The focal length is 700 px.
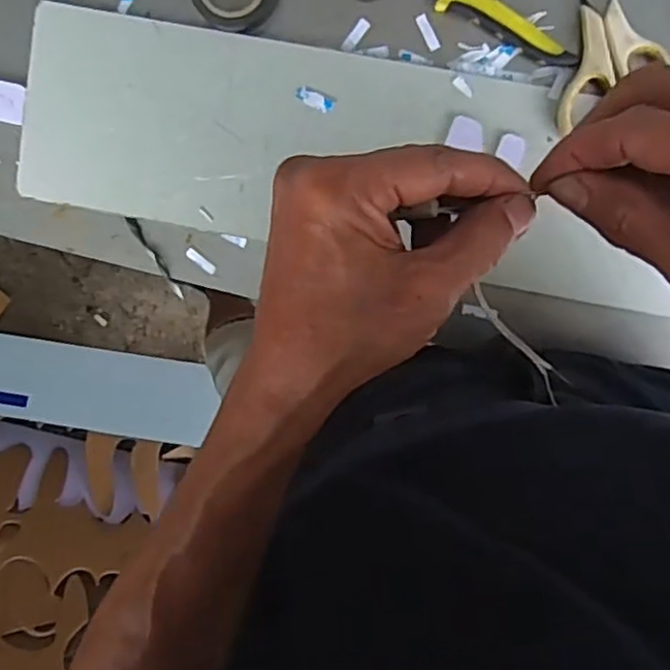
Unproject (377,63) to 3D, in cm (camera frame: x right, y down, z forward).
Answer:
(2.9, -18.8, 47.9)

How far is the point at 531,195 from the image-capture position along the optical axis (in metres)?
0.281

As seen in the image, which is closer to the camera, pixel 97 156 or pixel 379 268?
pixel 379 268

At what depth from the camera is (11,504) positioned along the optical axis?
3.898 feet

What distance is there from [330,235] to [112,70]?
335mm

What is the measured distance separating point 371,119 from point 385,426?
230mm

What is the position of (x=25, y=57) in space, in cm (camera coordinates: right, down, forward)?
(-22.3, -20.1, 49.3)

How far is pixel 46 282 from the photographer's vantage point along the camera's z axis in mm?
1307

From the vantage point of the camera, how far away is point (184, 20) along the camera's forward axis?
0.485 m

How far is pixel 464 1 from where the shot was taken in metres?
0.460

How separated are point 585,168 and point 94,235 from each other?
374 mm

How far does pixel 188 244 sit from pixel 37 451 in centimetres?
91.9

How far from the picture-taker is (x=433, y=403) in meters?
0.401

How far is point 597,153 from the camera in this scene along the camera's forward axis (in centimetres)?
25.7

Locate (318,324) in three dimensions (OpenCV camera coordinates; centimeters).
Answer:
(-0.6, -0.4, 24.9)

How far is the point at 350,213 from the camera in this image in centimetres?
24.3

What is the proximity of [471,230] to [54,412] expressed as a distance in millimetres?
1215

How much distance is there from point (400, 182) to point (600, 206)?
0.256ft

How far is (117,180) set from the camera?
1.669 feet
